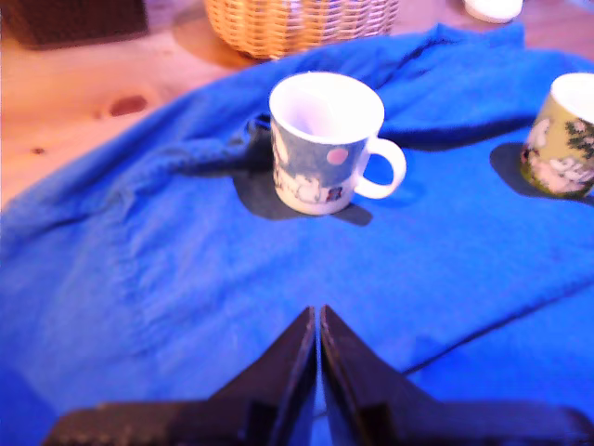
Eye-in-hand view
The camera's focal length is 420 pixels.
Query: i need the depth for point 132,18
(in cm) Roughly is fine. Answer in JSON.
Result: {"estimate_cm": 47}
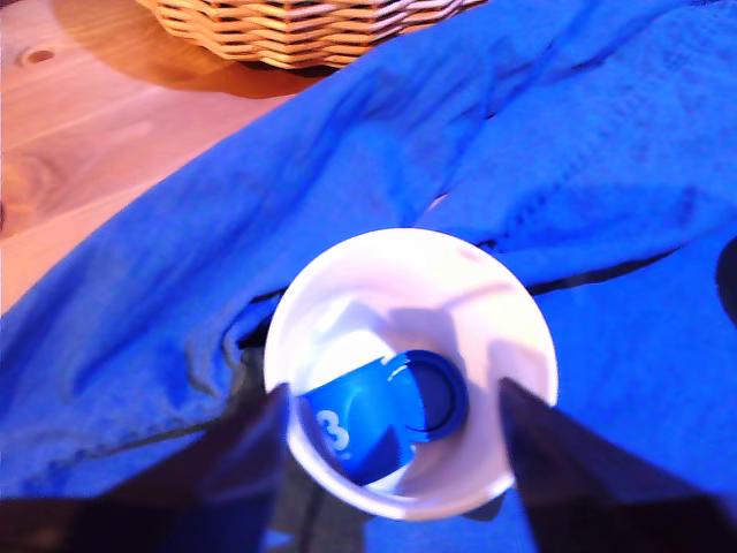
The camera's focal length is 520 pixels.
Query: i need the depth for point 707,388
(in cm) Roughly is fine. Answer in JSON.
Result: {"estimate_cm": 23}
